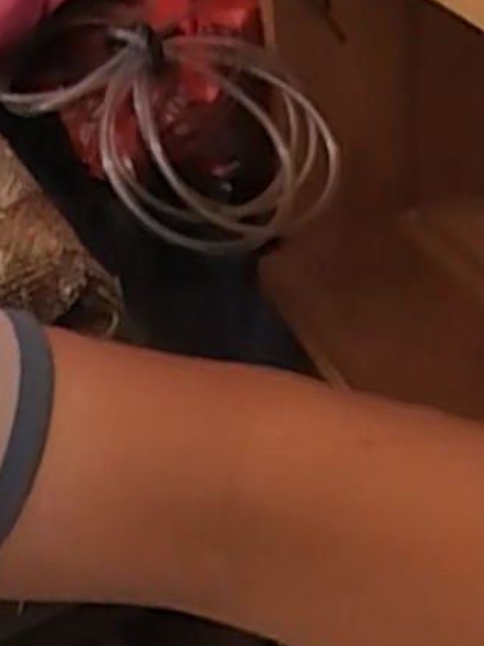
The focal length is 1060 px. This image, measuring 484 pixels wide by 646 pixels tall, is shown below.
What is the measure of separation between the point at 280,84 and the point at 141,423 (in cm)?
41.0

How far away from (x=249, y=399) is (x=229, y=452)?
0.016 metres

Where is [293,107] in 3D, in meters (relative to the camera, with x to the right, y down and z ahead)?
(0.031, -0.129, 0.625)

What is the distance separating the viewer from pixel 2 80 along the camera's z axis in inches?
25.80

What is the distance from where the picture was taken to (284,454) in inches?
10.34

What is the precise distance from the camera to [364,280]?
773 millimetres

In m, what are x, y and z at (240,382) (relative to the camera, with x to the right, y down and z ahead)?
(0.000, 0.015, 0.277)

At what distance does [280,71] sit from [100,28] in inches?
5.45

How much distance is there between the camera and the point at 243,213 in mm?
646

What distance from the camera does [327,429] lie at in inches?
10.42

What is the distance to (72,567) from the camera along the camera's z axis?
0.866ft

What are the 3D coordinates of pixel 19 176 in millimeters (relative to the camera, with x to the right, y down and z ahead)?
(-122, -80, 573)

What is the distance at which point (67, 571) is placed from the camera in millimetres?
264

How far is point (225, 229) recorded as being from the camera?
0.613 meters

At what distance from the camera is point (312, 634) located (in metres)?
0.275

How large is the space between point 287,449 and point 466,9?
6.96 inches

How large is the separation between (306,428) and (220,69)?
41.4cm
